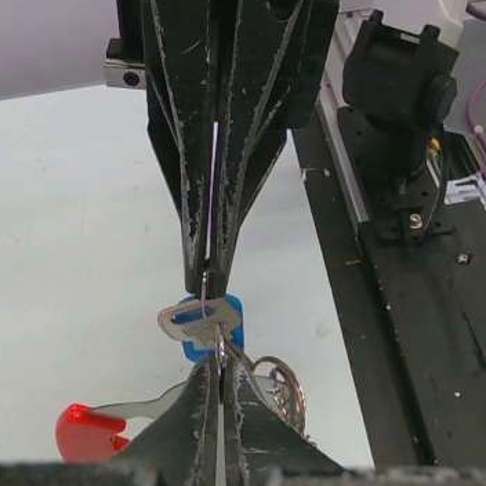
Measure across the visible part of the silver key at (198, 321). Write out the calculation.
Actual size ≈ 1.4 cm
Endpoints: (198, 299), (200, 345)
Size in the image = √((200 − 198)² + (345 − 299)²) = 46 px
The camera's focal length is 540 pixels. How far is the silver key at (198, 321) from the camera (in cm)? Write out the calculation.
Depth = focal length × actual size / size in the image = 540 × 1.4 / 46 = 16.4 cm
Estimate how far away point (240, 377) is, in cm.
12.4
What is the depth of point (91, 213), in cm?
56.6
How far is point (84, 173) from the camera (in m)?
0.604
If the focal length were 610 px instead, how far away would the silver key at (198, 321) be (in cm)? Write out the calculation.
Depth = focal length × actual size / size in the image = 610 × 1.4 / 46 = 18.6 cm
